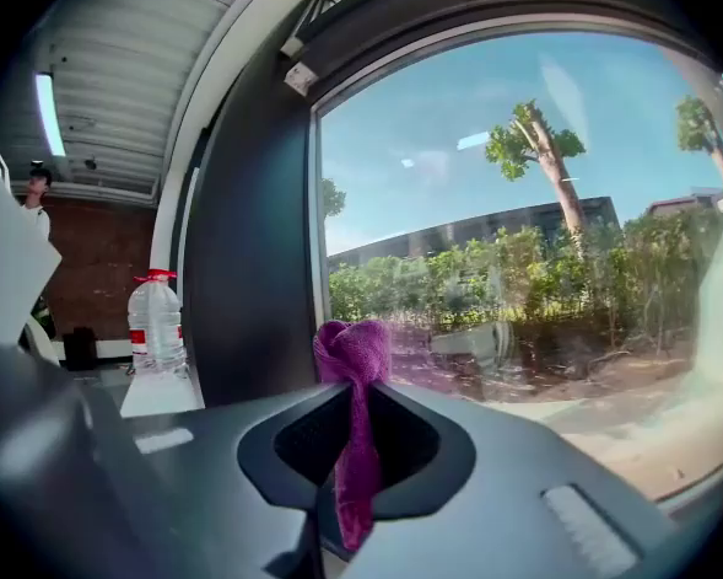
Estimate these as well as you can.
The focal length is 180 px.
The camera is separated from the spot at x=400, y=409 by eight centimetres.
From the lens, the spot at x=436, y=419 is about six centimetres away.
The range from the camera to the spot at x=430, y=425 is six centimetres.
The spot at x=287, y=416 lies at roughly six centimetres from the camera.
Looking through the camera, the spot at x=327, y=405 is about eight centimetres away.
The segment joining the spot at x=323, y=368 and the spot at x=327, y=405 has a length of three centimetres.
